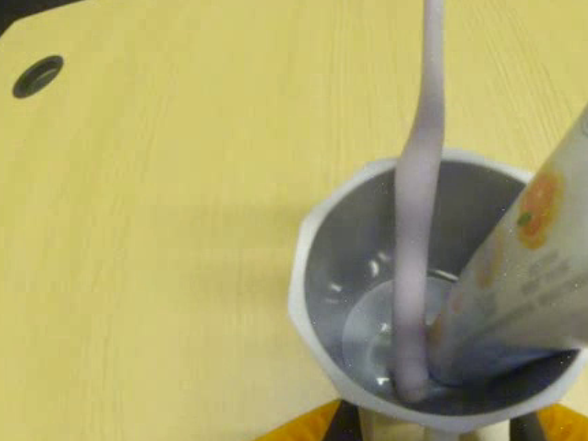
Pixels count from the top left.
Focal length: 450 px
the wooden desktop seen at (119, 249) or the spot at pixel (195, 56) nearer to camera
wooden desktop seen at (119, 249)
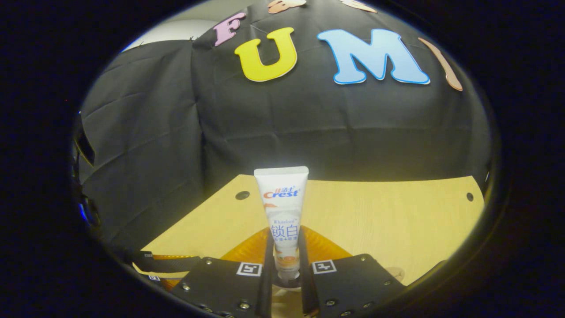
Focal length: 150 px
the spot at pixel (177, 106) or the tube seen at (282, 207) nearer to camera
tube seen at (282, 207)
